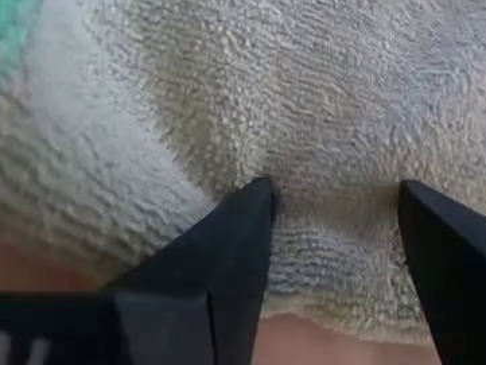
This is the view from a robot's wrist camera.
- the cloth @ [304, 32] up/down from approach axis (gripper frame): 3.7 centimeters up.
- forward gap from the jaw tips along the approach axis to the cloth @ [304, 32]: 2.3 centimeters.
